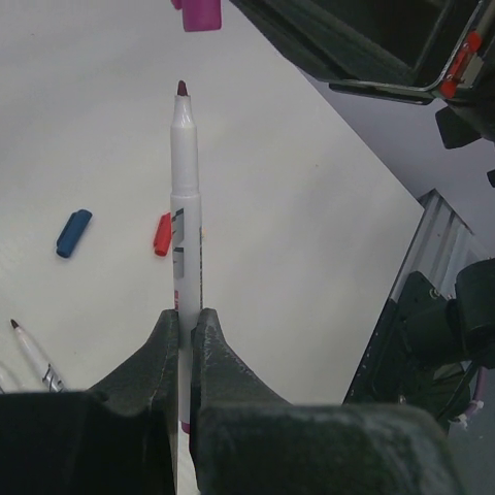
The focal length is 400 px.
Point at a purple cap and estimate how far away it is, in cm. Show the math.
Position in the image: (202, 14)
Edges: (183, 15), (221, 15)
Apparent size = 221 - 183 = 38 px
Real size ≈ 1.1 cm
Depth = focal length * real size / apparent size = 400 * 1.1 / 38 = 11.6 cm
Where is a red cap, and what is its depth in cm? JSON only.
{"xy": [163, 234], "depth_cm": 34.9}
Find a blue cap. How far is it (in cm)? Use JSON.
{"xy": [78, 221], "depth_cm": 31.4}
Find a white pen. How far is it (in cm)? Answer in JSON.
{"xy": [186, 198], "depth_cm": 12.7}
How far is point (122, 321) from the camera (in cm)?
30.6
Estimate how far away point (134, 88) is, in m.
0.415
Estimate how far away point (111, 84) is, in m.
0.401
